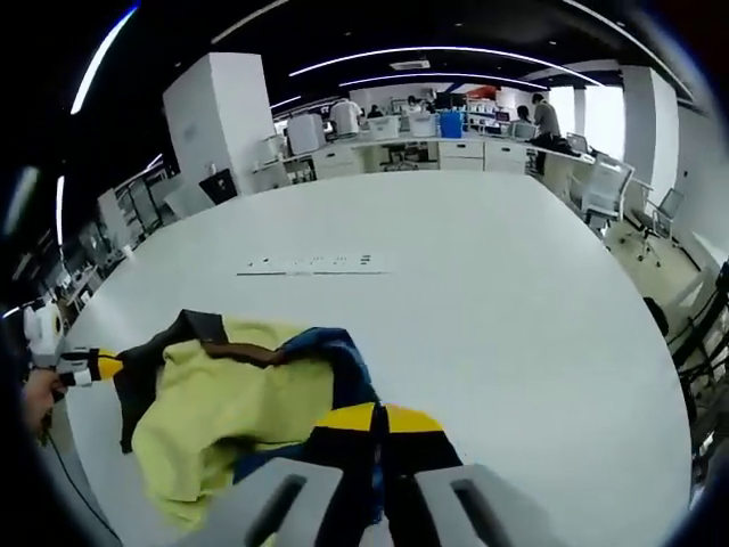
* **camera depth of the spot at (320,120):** 75.2 in
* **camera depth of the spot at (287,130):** 70.9 in
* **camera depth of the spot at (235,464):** 5.7 in
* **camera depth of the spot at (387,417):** 3.6 in
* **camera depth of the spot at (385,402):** 7.8 in
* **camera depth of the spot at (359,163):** 82.9 in
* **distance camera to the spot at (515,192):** 21.6 in
